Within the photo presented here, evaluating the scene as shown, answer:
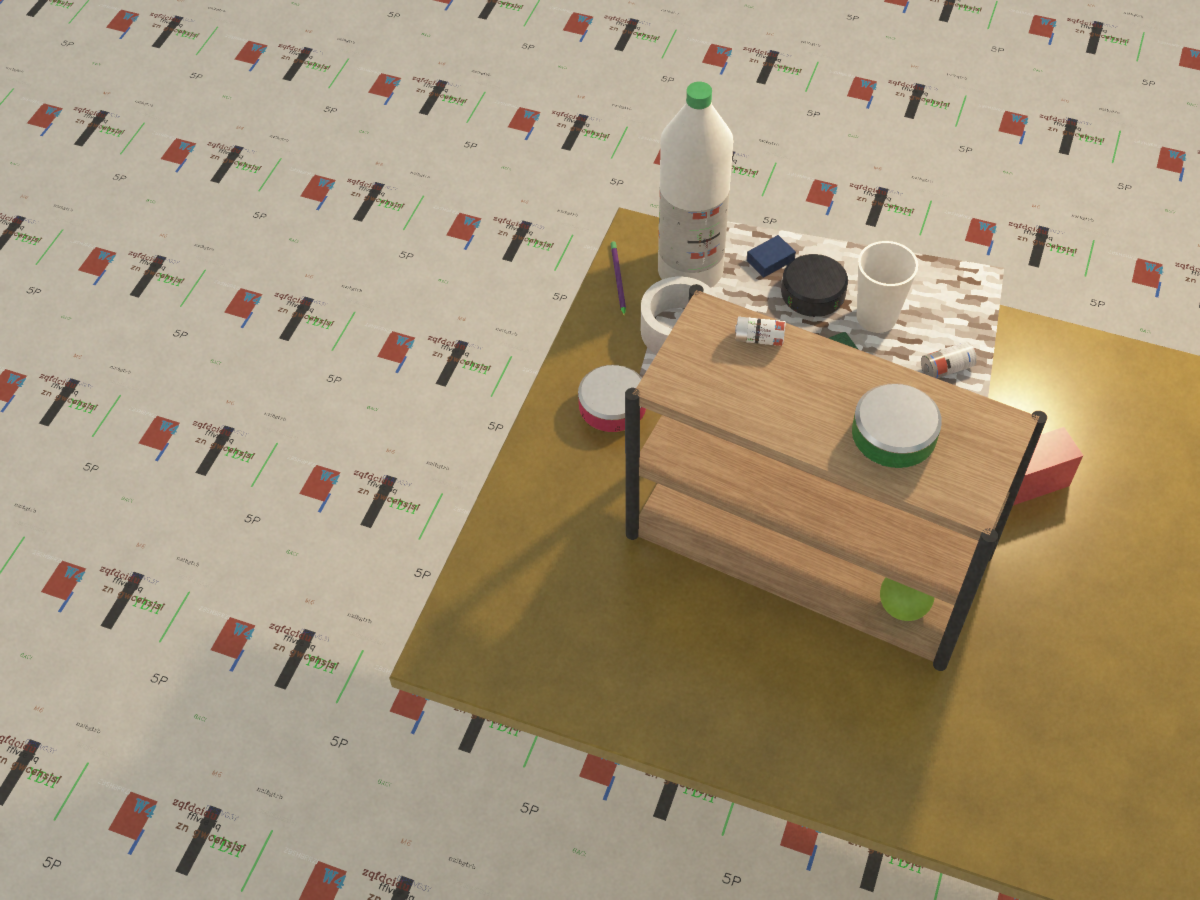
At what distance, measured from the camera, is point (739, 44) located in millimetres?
3615

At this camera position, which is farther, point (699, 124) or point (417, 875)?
point (417, 875)

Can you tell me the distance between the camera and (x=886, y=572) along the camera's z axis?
5.129 ft

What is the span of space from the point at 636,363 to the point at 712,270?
0.164 metres

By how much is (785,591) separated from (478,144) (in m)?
2.008

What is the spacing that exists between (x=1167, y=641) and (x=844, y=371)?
0.501m

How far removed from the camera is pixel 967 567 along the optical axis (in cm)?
155.7

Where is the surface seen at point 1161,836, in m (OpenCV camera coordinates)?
(0.583, 0.401, 1.542)

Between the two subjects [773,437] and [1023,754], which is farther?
[1023,754]

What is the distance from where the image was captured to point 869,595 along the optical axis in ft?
5.541

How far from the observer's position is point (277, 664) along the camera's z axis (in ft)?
8.828

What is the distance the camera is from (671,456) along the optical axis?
1.643m

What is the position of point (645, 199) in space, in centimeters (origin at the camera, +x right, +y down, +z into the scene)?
(10.2, -56.1, 332.8)

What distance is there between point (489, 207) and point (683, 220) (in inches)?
60.22

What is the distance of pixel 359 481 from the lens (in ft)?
9.556

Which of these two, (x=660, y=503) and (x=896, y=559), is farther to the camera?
(x=660, y=503)

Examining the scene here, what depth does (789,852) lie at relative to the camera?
8.130 ft

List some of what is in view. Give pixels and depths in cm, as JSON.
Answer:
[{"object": "cup", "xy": [883, 284], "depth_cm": 183.1}, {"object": "block", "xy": [770, 256], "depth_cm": 197.4}]
